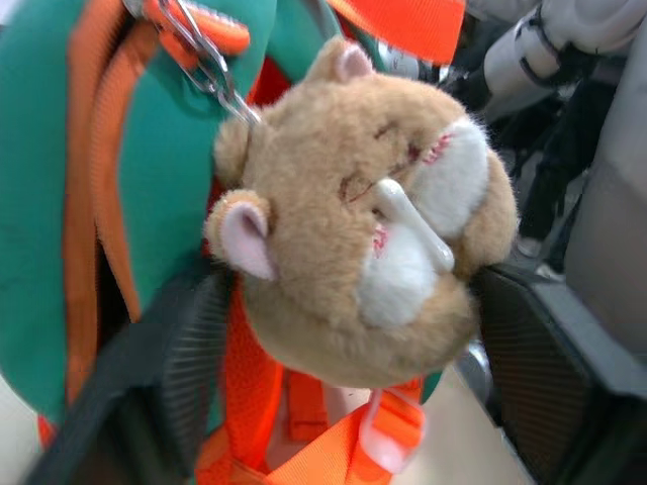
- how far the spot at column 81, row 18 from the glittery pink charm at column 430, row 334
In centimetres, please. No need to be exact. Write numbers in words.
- no glittery pink charm in view
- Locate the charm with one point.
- column 364, row 263
